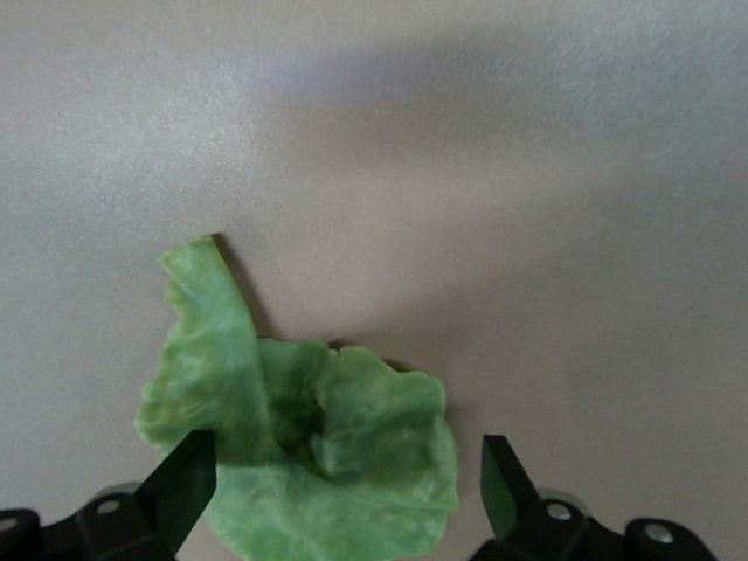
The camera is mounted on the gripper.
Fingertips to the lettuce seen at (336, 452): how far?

0.7 centimeters.

